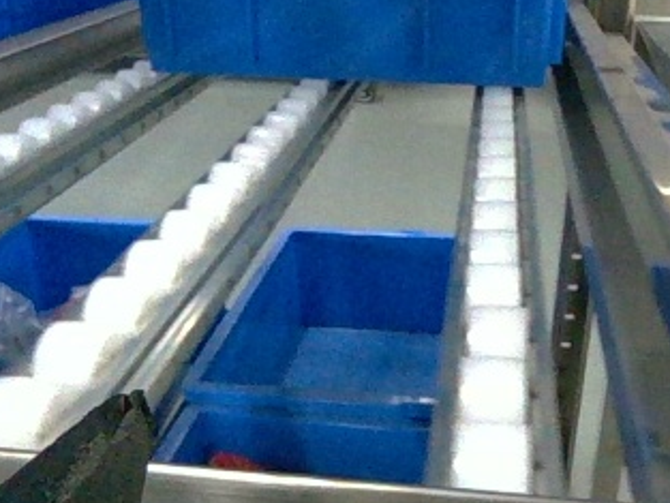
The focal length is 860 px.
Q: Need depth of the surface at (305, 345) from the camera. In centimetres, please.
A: The surface at (305, 345) sits about 130.7 centimetres away.
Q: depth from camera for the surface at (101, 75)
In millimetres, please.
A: I'd say 830 millimetres.
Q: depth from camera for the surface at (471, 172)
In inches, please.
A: Its depth is about 18.8 inches.
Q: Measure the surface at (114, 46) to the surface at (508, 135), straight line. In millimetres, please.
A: Somewhere around 432 millimetres.
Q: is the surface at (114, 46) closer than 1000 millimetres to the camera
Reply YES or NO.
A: YES
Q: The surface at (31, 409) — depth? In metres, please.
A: 0.270 metres from the camera.
